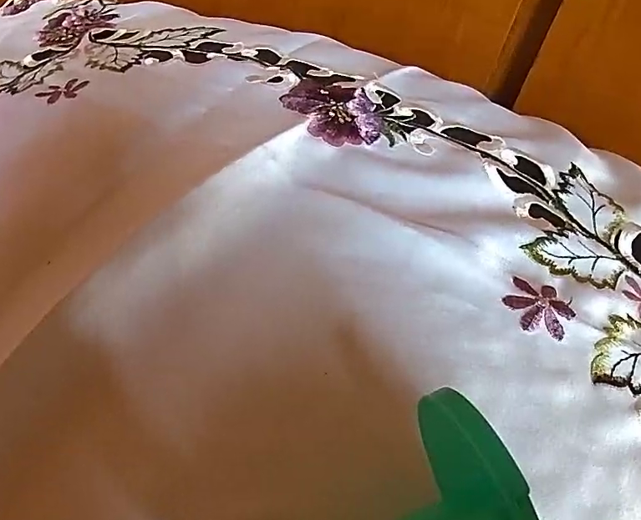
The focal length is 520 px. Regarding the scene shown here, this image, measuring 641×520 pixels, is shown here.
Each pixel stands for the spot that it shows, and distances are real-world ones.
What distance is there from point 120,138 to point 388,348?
0.496ft

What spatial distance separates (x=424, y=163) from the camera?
22.6cm

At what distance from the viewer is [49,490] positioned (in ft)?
0.36

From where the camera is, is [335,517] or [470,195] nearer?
[335,517]

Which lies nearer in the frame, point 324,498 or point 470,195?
point 324,498

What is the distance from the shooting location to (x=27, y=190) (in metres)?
0.19

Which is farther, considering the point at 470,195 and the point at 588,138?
the point at 588,138

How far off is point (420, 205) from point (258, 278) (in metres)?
0.07

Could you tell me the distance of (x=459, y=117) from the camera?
10.44 inches

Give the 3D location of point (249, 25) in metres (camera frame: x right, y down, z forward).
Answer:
(-0.055, -0.166, 0.332)

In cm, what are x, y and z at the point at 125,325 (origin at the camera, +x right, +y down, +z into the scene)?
(-5.9, 1.6, 14.6)

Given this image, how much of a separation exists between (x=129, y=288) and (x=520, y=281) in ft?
0.45

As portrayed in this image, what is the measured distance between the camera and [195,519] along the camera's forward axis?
0.11 metres

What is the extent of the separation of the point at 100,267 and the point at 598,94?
1.033ft

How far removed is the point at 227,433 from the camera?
0.421 ft

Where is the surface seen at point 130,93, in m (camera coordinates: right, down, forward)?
(-0.097, -0.090, 0.242)

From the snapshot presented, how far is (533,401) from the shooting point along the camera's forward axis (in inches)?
5.82

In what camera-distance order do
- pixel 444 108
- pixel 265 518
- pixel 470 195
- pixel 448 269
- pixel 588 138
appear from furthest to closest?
1. pixel 588 138
2. pixel 444 108
3. pixel 470 195
4. pixel 448 269
5. pixel 265 518

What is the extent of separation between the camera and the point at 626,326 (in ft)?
0.58

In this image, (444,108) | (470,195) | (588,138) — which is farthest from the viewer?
(588,138)

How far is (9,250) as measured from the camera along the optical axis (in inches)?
6.43

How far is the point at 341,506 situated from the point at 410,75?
0.25 m

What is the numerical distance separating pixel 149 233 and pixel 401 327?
92mm
